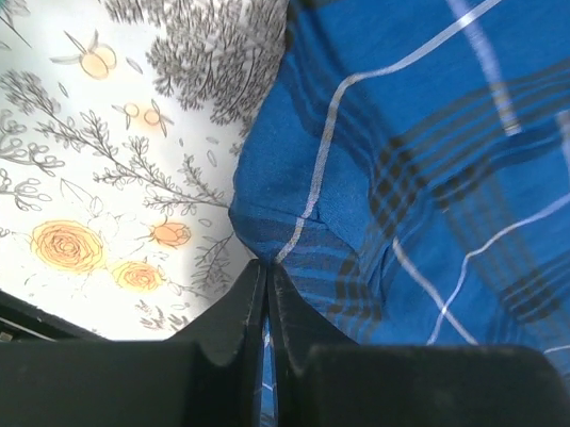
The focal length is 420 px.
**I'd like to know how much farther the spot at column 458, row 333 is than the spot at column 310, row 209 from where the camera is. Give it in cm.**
7.8

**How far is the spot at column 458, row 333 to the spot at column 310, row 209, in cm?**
14.4

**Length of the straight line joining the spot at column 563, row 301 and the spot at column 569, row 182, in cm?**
9.4

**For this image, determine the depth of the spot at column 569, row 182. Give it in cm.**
21.8

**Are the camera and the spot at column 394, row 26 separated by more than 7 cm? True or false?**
true

